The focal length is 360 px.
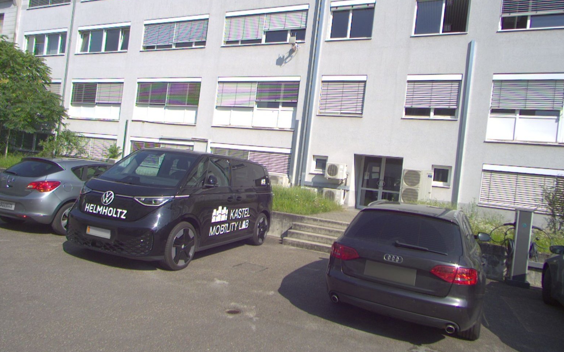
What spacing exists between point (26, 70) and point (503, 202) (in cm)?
2388

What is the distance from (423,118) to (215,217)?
402 inches

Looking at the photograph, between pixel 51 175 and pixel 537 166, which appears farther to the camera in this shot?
pixel 537 166

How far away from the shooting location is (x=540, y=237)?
8197mm

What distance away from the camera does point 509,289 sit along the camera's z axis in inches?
265

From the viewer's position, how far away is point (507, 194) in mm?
12390

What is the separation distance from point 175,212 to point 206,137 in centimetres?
1258

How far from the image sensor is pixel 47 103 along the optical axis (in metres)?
18.4

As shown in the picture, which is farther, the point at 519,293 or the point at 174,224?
the point at 519,293

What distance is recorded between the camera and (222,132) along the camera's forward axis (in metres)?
17.1

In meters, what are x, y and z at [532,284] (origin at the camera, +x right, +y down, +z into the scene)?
(5.03, 2.11, 7.23)

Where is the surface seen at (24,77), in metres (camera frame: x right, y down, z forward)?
(-13.39, -4.94, 18.66)

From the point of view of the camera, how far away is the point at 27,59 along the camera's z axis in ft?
63.3

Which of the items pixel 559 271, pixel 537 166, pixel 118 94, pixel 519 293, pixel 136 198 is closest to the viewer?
pixel 136 198

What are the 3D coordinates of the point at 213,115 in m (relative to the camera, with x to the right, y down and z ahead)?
(-3.31, -2.83, 17.36)

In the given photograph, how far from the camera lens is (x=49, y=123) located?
22215mm

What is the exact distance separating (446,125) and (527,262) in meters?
7.20

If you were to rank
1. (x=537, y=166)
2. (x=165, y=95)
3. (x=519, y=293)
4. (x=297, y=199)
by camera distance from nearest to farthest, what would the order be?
(x=519, y=293) → (x=297, y=199) → (x=537, y=166) → (x=165, y=95)

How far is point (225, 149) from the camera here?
17.1 meters

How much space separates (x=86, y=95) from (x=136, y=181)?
67.9 feet

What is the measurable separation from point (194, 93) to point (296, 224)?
15657 millimetres

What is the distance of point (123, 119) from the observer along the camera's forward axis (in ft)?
64.7

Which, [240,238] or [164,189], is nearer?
[164,189]
